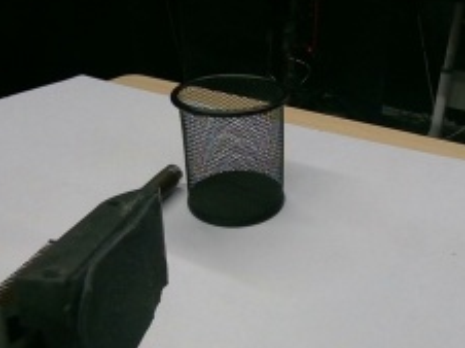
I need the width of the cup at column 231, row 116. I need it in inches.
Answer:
2.9 inches.
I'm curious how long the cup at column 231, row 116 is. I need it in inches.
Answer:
4.9 inches.
